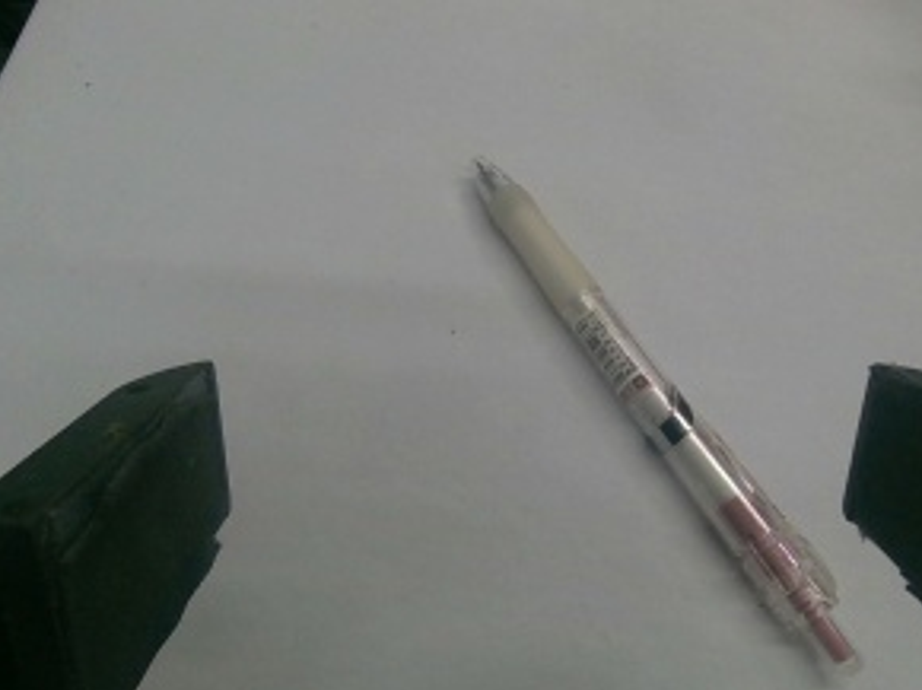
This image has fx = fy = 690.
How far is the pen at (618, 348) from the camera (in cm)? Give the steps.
Physical span ≈ 15.3 cm
Edge pixels: (477, 160), (859, 669)
Span in the image = √((859 − 477)² + (669 − 160)²) = 636 px
Distance from the camera = focal length × physical span / span in the image = 690 × 15.3 / 636 = 16.6 cm
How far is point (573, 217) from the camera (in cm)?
20.2
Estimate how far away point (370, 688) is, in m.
0.120
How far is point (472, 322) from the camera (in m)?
0.172
